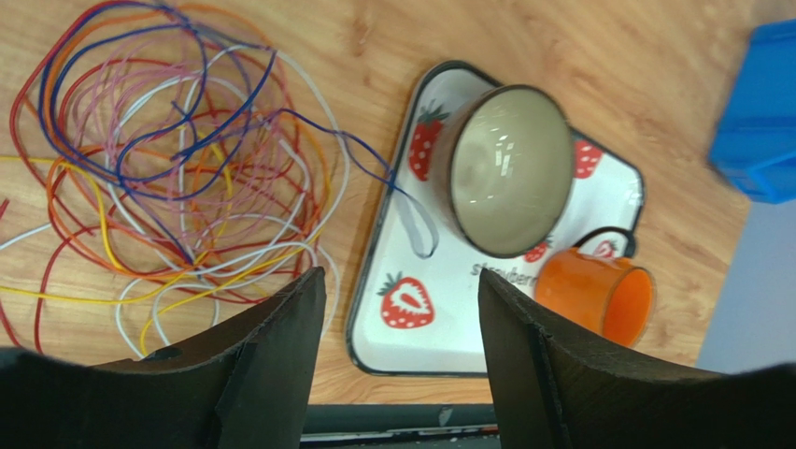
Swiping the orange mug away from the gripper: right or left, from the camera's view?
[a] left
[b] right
b
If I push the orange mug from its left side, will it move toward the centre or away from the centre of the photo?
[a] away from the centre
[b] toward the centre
a
